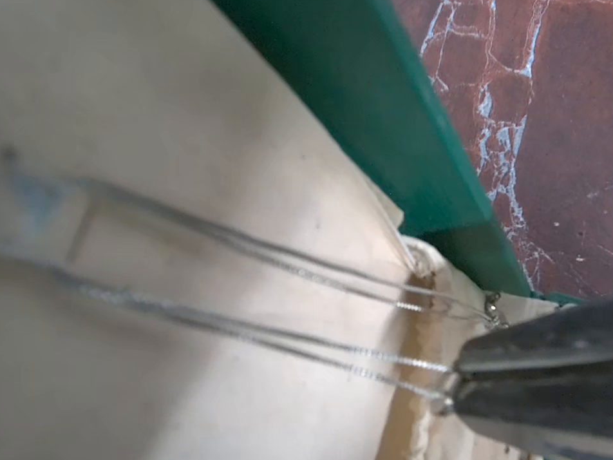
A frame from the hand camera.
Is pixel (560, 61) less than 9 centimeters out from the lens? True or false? false
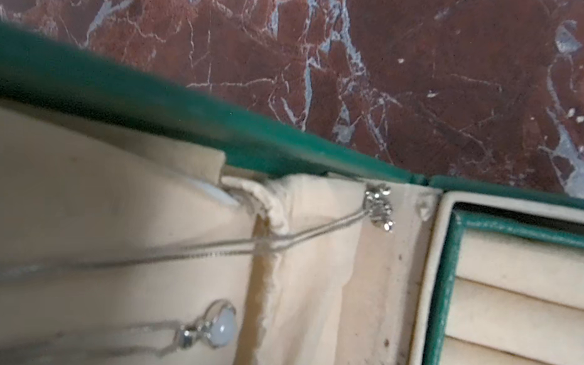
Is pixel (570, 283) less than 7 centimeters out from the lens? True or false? false
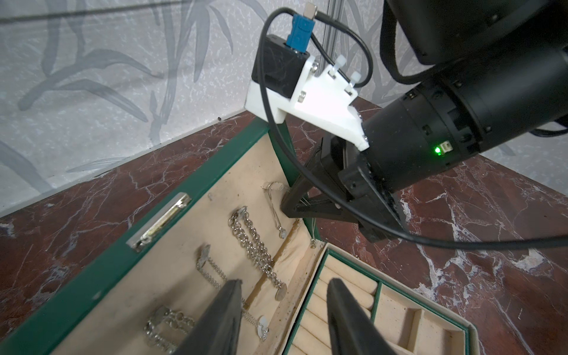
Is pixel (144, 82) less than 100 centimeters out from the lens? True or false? true
